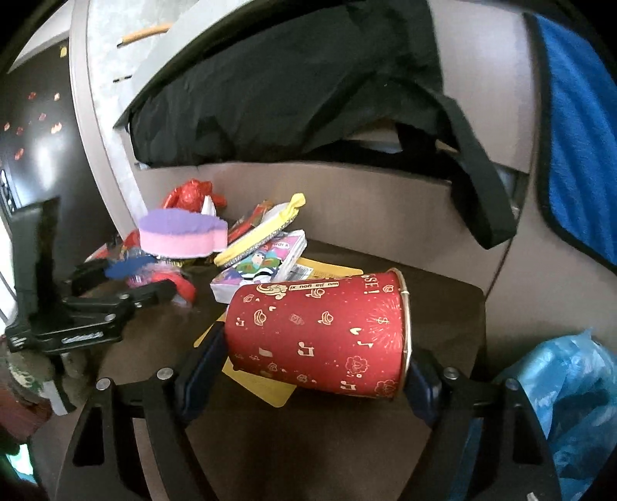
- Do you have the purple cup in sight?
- No.
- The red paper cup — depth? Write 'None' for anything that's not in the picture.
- 9.3 centimeters.
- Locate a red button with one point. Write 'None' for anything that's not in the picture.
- None
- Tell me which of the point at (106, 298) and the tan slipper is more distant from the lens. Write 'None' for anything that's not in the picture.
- None
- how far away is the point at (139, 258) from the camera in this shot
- 19.7 centimeters.
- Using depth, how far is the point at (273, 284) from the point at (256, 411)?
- 9.5 centimeters.
